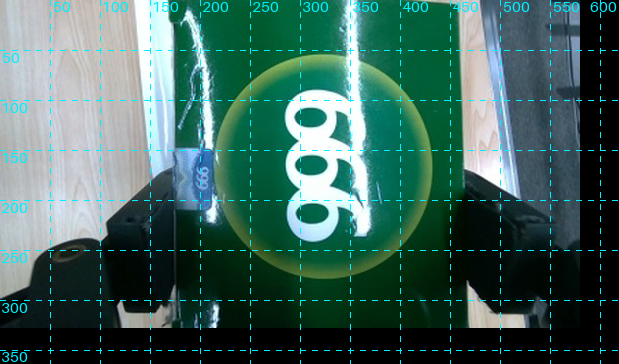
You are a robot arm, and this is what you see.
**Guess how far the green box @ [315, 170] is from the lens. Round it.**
8 cm

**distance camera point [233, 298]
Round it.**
8 cm

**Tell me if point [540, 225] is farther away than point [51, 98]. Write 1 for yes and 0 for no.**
0

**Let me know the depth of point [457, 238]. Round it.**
8 cm

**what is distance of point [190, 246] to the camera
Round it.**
8 cm

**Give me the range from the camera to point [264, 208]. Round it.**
8 cm

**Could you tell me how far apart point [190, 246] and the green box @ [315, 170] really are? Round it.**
4 cm

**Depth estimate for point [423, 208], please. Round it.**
8 cm

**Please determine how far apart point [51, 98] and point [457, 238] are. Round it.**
35 cm

